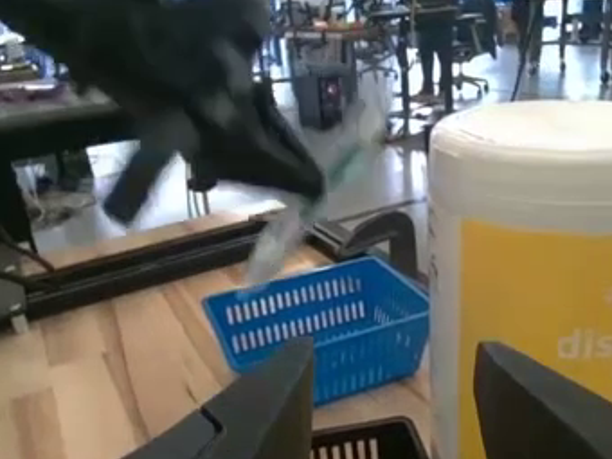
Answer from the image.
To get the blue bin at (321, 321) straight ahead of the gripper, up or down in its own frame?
It's down.
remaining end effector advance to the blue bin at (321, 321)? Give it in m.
Approx. 0.360 m.
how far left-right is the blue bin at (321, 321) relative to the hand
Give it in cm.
That's 3.8 cm to the left.
